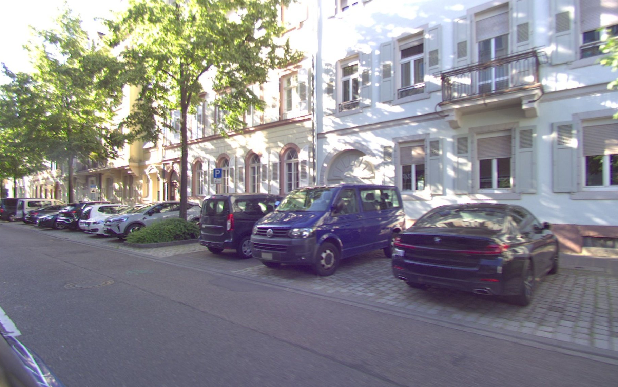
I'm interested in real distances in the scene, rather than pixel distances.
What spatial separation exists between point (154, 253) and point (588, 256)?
12475mm

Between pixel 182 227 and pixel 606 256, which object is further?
pixel 182 227

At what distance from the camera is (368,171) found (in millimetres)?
13674

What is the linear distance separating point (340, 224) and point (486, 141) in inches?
259

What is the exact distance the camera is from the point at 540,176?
9805mm

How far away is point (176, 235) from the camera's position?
12.6 m

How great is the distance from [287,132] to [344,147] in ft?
11.3

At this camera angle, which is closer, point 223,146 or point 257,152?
point 257,152

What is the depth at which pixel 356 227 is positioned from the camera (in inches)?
301

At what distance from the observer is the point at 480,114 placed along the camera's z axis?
1086 centimetres

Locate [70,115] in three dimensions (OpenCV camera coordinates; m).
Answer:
(-14.25, -4.53, 19.89)

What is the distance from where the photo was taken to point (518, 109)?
1016 centimetres

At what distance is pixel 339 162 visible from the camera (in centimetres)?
1460

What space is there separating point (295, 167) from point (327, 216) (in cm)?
970

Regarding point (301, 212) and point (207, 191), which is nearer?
point (301, 212)

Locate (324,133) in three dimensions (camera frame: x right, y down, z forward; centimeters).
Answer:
(67, -252, 1473)

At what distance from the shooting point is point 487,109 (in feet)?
35.1

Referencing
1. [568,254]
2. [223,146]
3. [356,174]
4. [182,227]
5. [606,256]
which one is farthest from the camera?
[223,146]

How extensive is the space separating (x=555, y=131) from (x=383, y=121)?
538cm

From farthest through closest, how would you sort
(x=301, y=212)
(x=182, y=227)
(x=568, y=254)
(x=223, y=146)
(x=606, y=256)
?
(x=223, y=146), (x=182, y=227), (x=568, y=254), (x=606, y=256), (x=301, y=212)

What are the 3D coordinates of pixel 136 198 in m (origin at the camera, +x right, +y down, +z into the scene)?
(-13.82, 0.40, 26.82)

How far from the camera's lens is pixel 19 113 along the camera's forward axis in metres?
21.9

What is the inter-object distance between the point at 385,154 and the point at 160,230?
8.82 m
